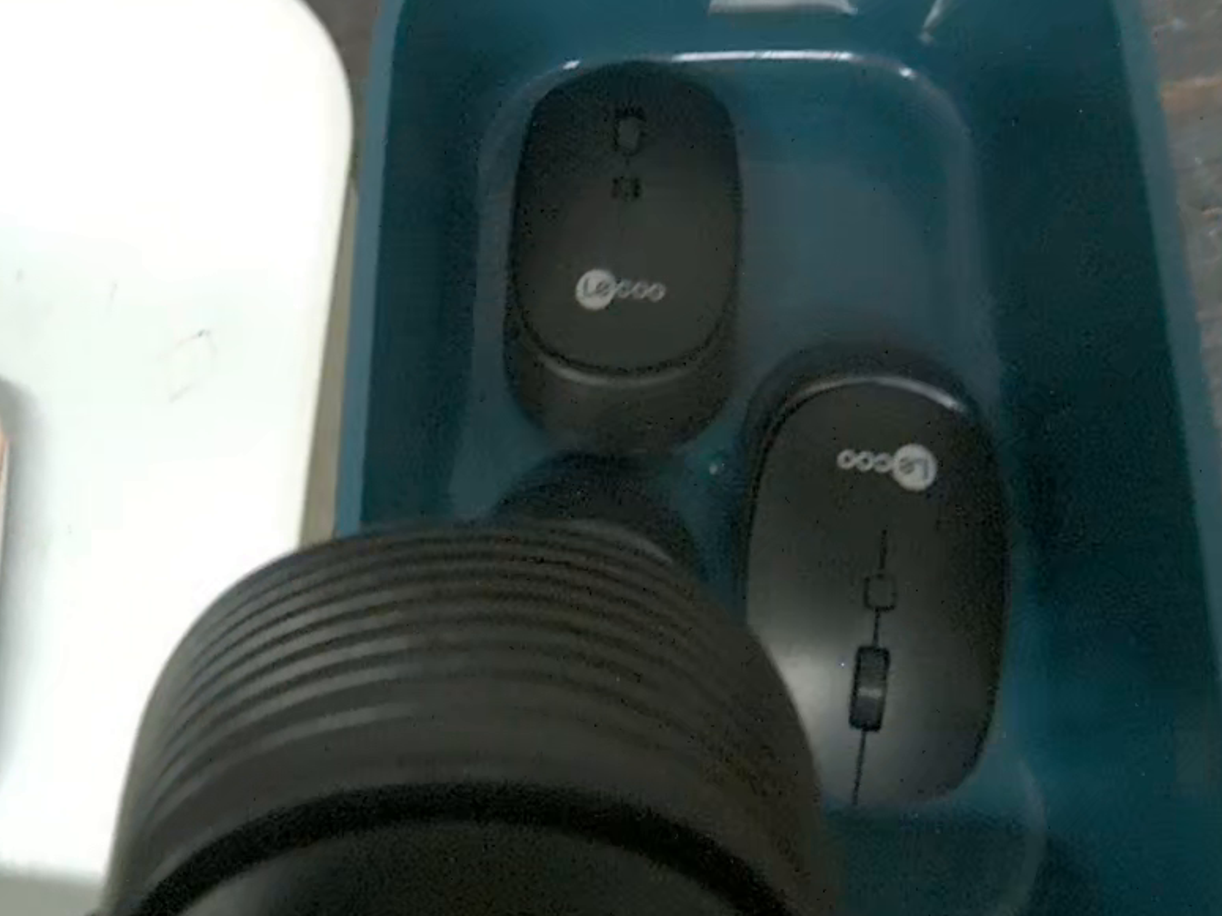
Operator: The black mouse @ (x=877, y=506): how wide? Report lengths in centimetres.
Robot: ~5.5 cm
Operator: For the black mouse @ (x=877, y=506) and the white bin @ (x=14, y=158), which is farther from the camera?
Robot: the white bin
